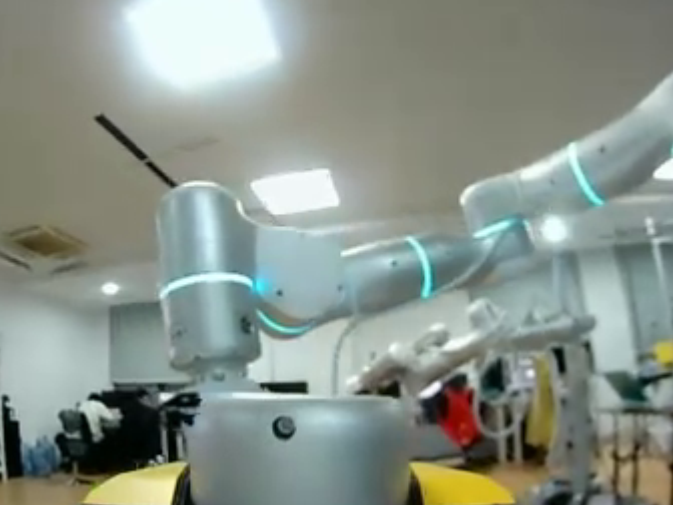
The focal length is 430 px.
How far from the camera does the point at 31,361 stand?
402.5cm

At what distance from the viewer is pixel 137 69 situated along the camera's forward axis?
193.8 centimetres

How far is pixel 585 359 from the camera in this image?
1.86m

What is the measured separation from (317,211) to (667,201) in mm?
3973

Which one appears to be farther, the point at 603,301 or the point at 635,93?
the point at 603,301

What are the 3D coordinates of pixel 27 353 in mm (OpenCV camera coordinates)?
(-3704, 1157, 4008)

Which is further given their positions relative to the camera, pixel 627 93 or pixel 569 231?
pixel 569 231

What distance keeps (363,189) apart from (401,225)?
2.601 feet

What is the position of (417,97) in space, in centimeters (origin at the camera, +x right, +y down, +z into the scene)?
(50.7, -96.0, 247.2)

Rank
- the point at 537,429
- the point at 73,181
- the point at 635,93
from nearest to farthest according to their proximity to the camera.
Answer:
the point at 635,93 → the point at 73,181 → the point at 537,429

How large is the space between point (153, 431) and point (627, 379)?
4754mm

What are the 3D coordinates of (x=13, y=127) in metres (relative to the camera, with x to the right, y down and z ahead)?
(-2.023, -0.852, 2.041)

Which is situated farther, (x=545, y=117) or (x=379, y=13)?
(x=545, y=117)

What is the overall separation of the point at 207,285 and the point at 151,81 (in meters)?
2.12

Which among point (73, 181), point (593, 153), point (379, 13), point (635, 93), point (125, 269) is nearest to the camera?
point (593, 153)

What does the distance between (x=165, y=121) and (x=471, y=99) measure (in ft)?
6.28

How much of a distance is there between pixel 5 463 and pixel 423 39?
543.5 cm

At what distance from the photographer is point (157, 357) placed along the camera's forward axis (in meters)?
4.79

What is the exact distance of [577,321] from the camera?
5.743 feet

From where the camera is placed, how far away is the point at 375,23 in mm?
1900

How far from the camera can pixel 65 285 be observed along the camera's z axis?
4489 mm

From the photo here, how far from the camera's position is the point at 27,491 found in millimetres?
2792

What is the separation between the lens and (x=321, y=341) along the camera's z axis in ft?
15.65
